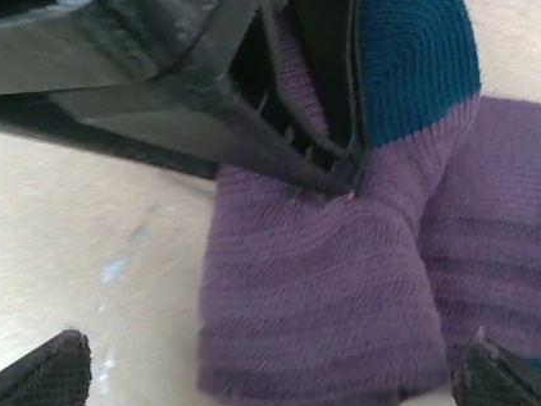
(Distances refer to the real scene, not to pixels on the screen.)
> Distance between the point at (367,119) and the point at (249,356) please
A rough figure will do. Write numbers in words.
Fifty-nine millimetres
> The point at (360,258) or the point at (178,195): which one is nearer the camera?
The point at (360,258)
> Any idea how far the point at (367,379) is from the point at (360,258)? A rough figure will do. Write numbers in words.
Twenty-five millimetres
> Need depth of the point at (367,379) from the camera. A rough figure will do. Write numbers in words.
One hundred one millimetres
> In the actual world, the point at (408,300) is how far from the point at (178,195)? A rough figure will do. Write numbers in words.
Seventy-three millimetres
